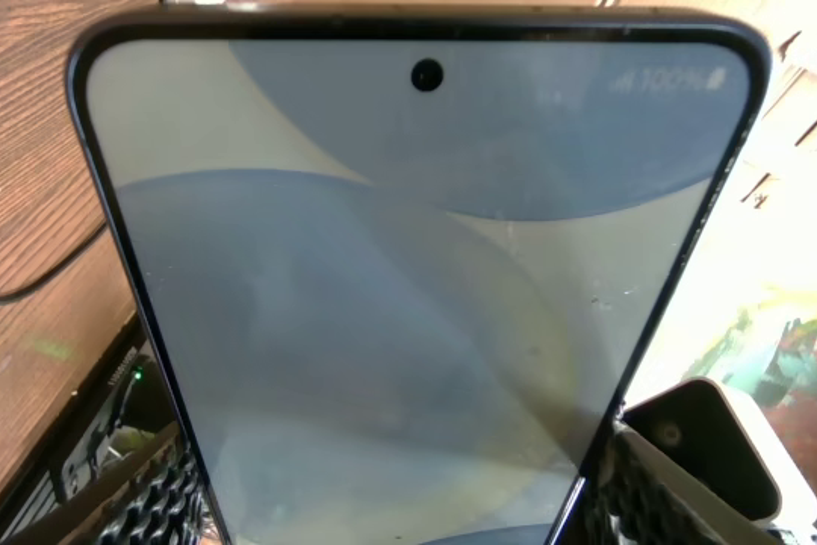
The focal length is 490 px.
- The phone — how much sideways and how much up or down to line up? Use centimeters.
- right: 0.5 cm / up: 5.5 cm
